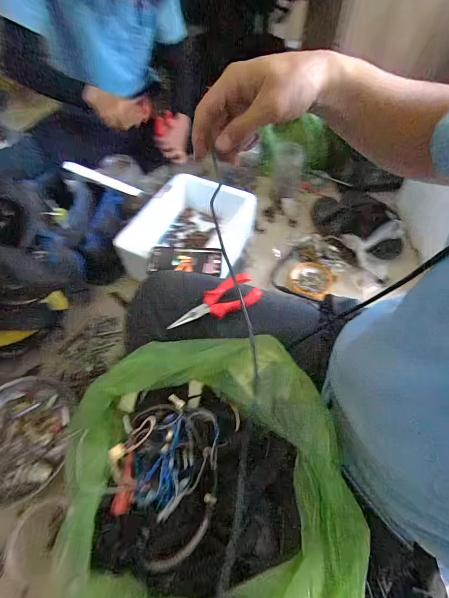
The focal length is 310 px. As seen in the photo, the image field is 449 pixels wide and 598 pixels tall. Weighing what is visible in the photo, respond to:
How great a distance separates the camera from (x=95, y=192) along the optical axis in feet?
2.551

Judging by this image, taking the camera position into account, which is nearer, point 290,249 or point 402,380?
point 402,380

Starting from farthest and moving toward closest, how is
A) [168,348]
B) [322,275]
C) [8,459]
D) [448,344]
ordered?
[322,275] > [8,459] > [168,348] > [448,344]

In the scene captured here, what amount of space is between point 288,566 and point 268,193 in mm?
893

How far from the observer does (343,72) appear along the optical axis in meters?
0.312

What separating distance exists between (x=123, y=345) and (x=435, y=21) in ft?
4.915

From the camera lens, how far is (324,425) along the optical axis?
14.22 inches

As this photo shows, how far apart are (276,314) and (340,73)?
1.084ft

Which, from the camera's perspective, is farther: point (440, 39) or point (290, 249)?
point (440, 39)

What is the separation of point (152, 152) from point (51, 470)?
0.813 meters

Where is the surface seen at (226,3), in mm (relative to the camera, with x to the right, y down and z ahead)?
(5, -852, 882)

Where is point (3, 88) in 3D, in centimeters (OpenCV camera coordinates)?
(-85.2, -81.2, 117.9)

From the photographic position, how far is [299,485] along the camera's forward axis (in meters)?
0.343

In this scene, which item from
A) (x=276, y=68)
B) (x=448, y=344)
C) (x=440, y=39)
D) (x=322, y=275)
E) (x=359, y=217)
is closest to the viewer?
(x=448, y=344)

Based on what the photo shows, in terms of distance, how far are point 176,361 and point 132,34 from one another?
0.973 m

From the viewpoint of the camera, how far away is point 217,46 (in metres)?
1.062

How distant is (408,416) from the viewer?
0.985 ft

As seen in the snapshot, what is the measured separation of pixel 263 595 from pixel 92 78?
1308mm

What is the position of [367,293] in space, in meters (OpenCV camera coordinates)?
(0.355, -0.014, 0.761)

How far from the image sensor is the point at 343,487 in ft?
1.107

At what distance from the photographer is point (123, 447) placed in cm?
38.8

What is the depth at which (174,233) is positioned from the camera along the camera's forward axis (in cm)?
85.2

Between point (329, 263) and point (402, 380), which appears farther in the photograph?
point (329, 263)
